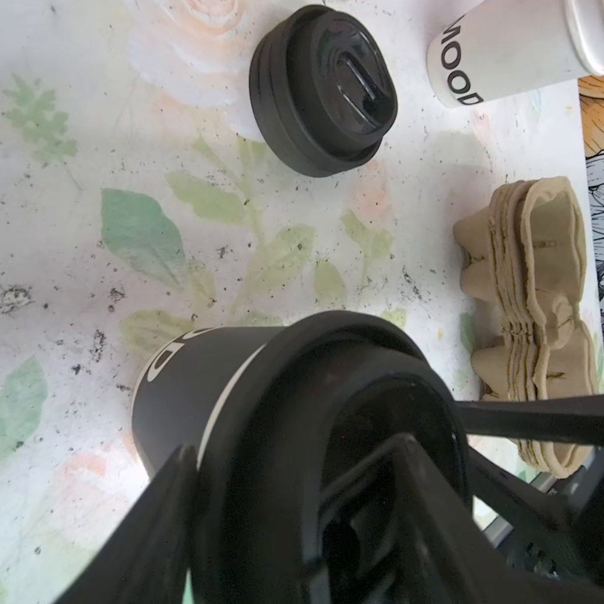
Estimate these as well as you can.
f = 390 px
Q1. Based on the wrist camera, what up or down move of the end effector aligns it with the round black lid seen at [286, 393], in centimeters?
A1. Looks like 2cm up.

